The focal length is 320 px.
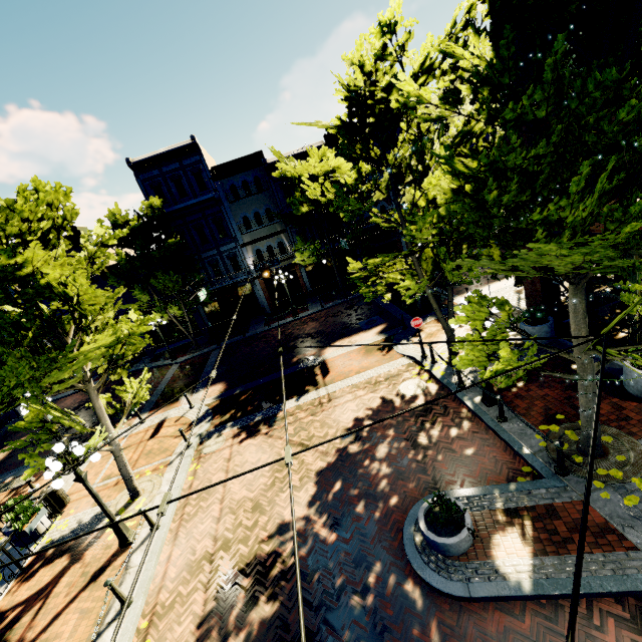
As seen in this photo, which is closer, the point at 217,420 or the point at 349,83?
the point at 349,83

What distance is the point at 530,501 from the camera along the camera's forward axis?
6.89 m

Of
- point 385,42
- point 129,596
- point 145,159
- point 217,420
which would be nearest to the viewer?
point 129,596

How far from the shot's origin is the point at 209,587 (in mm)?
7582

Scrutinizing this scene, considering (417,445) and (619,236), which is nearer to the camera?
(619,236)

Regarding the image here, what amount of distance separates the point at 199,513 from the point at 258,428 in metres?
3.64

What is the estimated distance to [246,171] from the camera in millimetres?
25094

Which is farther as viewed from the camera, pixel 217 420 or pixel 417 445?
pixel 217 420

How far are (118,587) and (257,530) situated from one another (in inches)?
145

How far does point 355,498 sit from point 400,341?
8.58m

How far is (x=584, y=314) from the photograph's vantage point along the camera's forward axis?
6.09m

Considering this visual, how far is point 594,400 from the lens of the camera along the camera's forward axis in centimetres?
678

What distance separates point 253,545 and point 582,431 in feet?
27.3

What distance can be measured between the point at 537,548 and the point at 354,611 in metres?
3.70

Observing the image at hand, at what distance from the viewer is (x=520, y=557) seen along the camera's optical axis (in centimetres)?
606

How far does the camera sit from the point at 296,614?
21.3ft

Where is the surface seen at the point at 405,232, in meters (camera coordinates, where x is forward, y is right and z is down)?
(9.60, 2.54, -2.66)

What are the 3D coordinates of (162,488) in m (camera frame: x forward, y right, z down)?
(11.20, -5.55, 5.83)

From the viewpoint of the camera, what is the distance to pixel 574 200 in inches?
156

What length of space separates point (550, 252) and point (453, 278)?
6.62m

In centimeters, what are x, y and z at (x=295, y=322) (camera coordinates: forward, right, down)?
(2381, -190, 11)

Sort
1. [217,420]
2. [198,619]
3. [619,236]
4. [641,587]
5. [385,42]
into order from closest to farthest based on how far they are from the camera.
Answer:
[619,236]
[641,587]
[198,619]
[385,42]
[217,420]

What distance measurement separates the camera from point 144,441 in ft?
47.7
